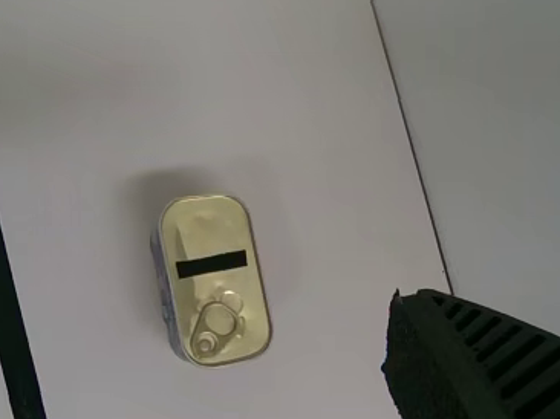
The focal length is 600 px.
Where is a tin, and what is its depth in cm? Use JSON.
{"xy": [214, 288], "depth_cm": 35.0}
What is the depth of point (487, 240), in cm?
41.6
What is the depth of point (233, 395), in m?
0.39
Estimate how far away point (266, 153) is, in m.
0.42
